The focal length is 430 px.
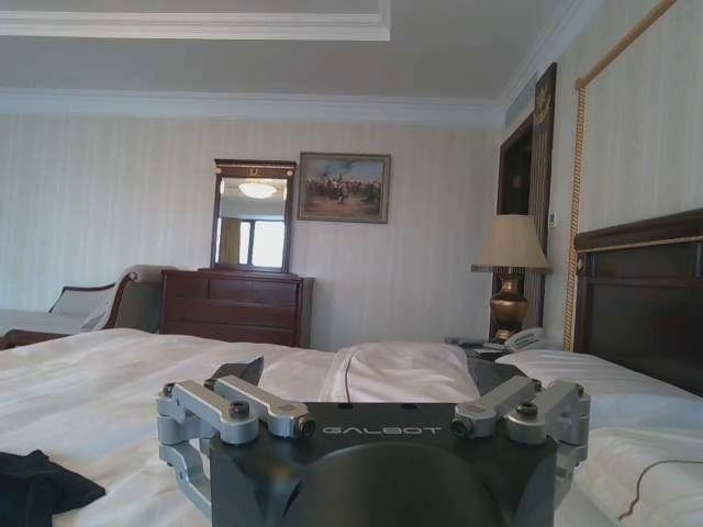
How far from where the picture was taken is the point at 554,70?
2475 millimetres

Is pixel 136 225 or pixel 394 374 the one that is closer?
pixel 394 374

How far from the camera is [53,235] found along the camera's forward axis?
154.84 inches

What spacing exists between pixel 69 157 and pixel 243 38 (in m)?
2.214

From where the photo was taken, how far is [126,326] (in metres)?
3.302

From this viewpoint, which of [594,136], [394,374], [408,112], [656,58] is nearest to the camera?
[394,374]

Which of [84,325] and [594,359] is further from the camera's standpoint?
[84,325]

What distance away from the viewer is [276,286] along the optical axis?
3303 millimetres

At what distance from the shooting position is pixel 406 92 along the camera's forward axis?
3.540m

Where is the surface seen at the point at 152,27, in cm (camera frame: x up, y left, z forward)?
(160.5, 130.8, 287.0)

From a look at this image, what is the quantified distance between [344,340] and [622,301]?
2.420 metres

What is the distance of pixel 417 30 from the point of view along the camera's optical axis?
8.719 ft

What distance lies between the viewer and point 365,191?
12.161ft

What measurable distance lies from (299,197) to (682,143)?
2.831 metres

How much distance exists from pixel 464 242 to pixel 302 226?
4.545ft

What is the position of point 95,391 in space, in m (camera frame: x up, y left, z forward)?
(-0.307, 0.616, 1.044)

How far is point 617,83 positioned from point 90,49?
3384 millimetres

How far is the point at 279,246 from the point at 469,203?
1.663 meters

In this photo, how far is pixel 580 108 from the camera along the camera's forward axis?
2088mm

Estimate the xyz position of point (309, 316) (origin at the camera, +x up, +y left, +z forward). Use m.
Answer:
(-0.431, 0.318, 3.665)

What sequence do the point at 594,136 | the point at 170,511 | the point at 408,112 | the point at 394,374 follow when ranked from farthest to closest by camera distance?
1. the point at 408,112
2. the point at 594,136
3. the point at 394,374
4. the point at 170,511

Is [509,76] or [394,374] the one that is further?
[509,76]

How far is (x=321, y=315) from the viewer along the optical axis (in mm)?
3724
